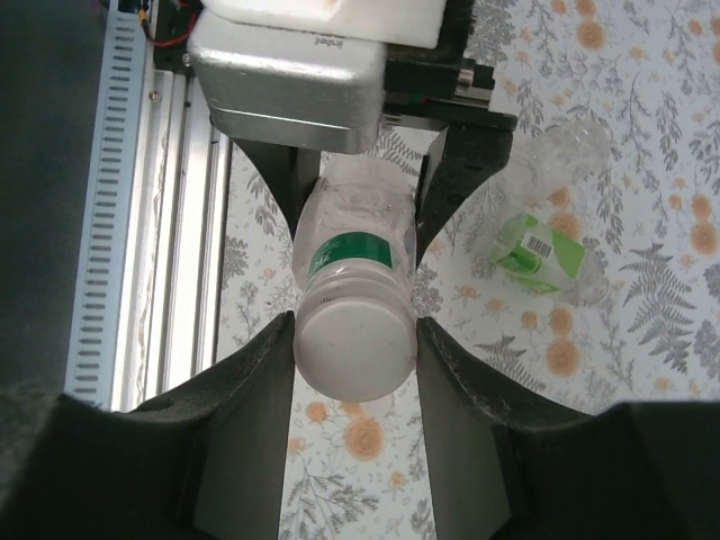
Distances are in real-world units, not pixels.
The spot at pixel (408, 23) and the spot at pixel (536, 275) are 40.6 cm apart.
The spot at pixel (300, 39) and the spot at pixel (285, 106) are 1.4 cm apart.
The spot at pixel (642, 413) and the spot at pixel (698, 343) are 62.6 cm apart.
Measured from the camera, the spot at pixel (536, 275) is 45.1 cm away.
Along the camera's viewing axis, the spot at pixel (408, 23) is 8.5 cm out.
